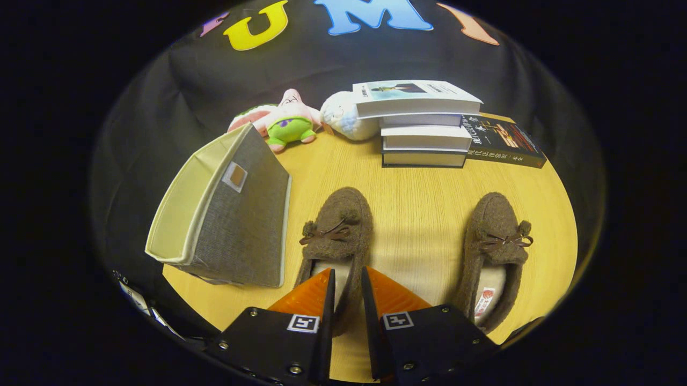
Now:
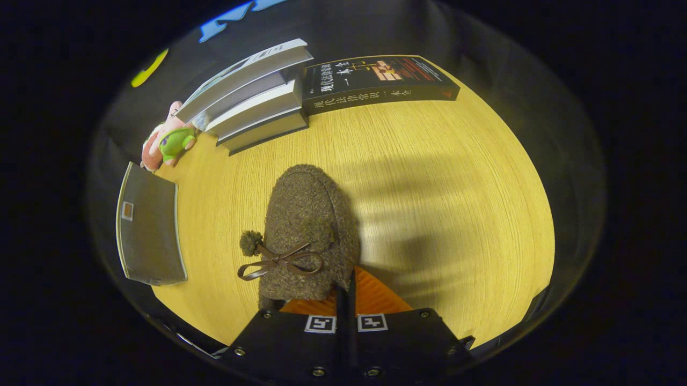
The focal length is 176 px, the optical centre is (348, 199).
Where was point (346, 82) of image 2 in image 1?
[487, 140]
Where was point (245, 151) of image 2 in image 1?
[403, 169]
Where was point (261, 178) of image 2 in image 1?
[430, 198]
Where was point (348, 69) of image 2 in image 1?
[481, 127]
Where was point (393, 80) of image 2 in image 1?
[514, 147]
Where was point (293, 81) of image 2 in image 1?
[462, 127]
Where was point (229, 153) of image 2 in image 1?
[383, 165]
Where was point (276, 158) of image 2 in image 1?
[441, 186]
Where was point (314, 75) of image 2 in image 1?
hidden
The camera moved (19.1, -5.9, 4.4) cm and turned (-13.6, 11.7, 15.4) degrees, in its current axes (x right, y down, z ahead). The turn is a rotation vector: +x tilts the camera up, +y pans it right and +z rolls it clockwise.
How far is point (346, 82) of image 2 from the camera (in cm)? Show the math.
Same point in image 1: (487, 140)
Lens distortion: too large to triangulate
Depth by eye ≈ 23.1 cm
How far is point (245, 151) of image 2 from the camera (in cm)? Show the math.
Same point in image 1: (403, 169)
Lens distortion: too large to triangulate
Depth by eye ≈ 25.9 cm
